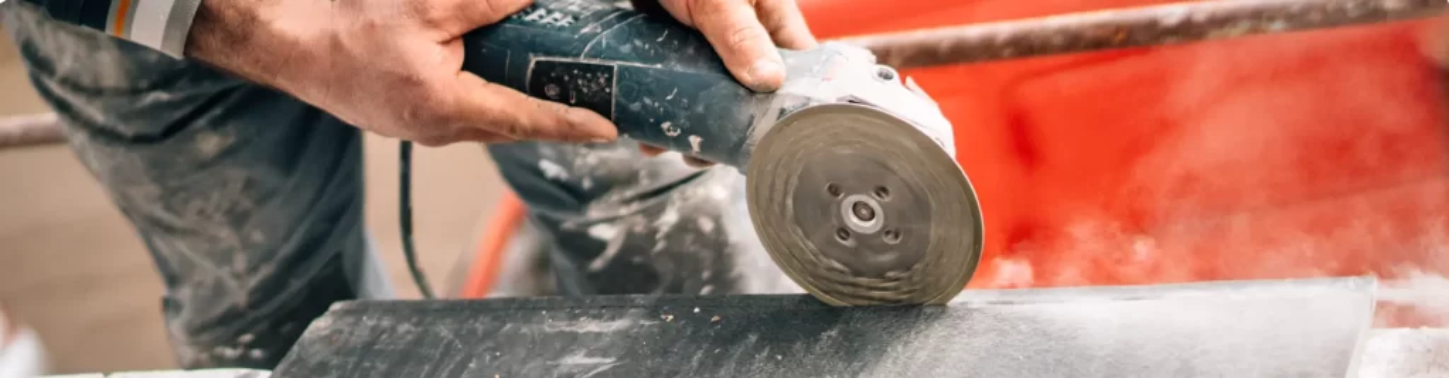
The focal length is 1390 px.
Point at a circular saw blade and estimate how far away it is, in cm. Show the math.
Location: (862, 208)
Edge pixels: (756, 150), (975, 266)
Size in pixels = √((975 - 756)² + (266 - 150)²) = 248 px
Actual size ≈ 12.3 cm
Depth = focal length × actual size / size in pixels = 1390 × 12.3 / 248 = 68.9 cm
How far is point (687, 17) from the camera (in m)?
0.73
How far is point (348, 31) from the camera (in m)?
0.75
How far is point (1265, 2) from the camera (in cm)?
95.9
